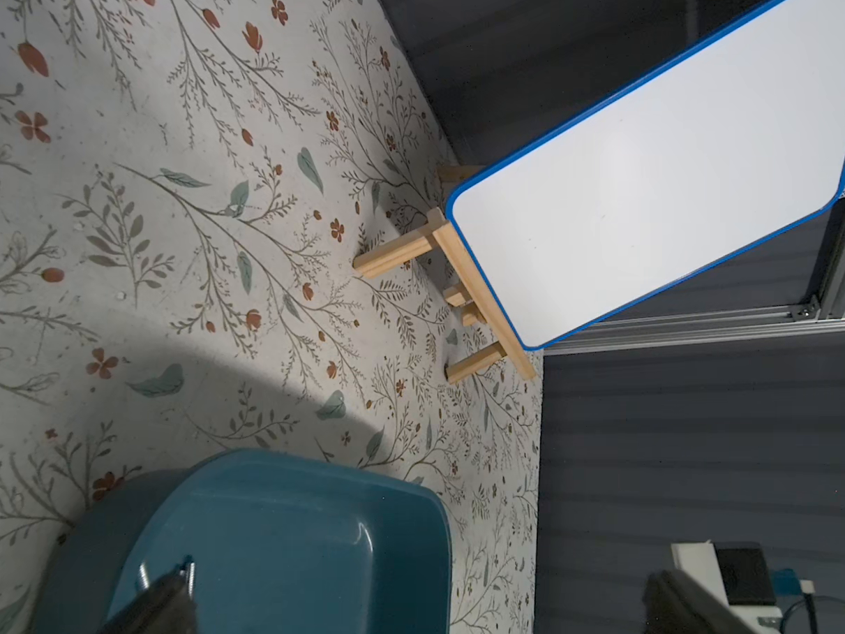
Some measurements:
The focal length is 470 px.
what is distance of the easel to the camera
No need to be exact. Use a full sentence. The distance between the lens and the easel is 0.35 m.
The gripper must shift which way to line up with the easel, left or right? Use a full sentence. With the gripper as reference, the easel sits to the right.
